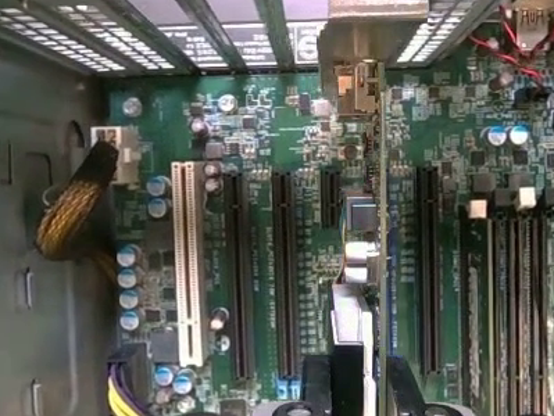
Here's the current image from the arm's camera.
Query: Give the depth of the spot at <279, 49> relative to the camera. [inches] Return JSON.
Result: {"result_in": 7.9}
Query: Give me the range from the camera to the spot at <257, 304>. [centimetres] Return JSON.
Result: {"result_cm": 24.0}
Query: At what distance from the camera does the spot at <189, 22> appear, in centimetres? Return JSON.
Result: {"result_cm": 16.6}
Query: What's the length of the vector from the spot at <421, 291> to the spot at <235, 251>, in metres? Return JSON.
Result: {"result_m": 0.082}
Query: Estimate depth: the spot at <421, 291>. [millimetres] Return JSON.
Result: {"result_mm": 233}
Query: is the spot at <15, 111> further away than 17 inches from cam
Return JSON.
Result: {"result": false}
